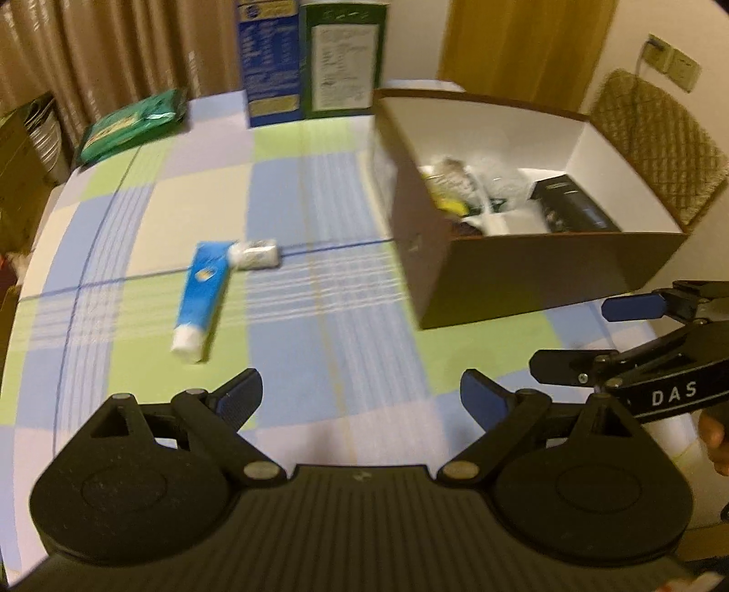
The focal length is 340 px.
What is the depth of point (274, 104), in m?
0.458
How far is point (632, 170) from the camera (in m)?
0.323
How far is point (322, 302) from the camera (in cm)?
31.1
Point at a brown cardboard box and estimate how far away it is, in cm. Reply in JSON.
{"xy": [523, 273], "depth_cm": 24.7}
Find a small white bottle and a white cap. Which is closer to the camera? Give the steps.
Small white bottle: pixel (254, 254), depth ≈ 31.5 cm
White cap: pixel (189, 341), depth ≈ 25.3 cm
Comparison: 25.3 < 31.5
Closer to the camera: white cap
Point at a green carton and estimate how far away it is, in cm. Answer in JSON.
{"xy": [346, 55], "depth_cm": 41.5}
